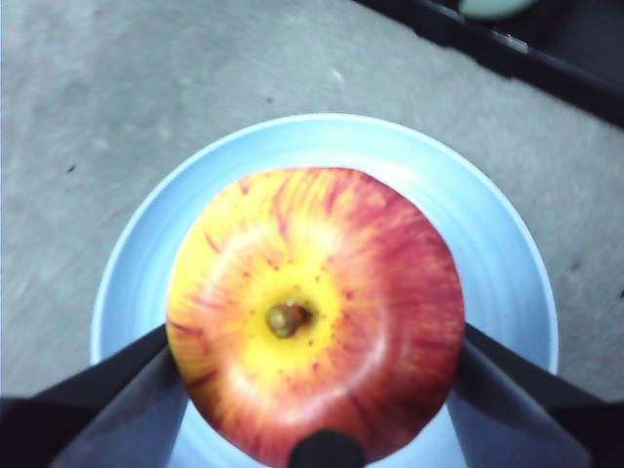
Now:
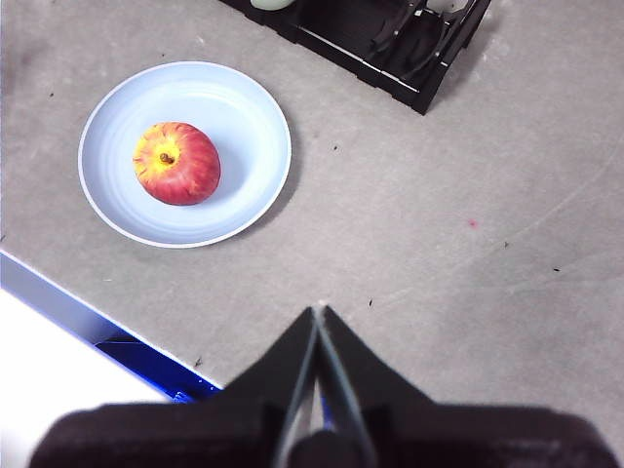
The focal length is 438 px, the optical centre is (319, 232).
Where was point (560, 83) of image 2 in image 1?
out of view
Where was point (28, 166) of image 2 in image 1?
[10, 310]
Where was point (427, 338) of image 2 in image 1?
out of view
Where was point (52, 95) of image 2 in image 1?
[72, 169]
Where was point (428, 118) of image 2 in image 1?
out of view
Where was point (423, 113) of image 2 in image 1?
out of view
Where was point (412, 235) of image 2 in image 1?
out of view
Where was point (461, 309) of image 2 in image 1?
out of view
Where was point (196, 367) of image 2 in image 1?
out of view
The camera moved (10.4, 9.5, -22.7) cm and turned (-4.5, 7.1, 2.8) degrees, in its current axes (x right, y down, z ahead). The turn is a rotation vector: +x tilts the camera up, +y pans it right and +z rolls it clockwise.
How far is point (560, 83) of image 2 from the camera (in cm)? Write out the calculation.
Match in image 1: out of view, so can't triangulate
Depth by eye: about 49.6 cm
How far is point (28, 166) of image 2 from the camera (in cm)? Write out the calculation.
Match in image 1: (10, 310)
Lens distortion: small
Without the rotation = (10, 310) rotated by (4.5, -7.1, -2.8) degrees = (-71, 299)
Disparity in y = 299 - 166 = 133 px
Pixels from centre = 299 - 232 = 67 px
Depth = (focal length * move down - pixels from centre * move ahead) / disparity = (438 * 9.5 - 67 * (-22.7)) / 133 = (4161 - (-1520.9)) / 133 = 5681.9 / 133 = 42.7 cm
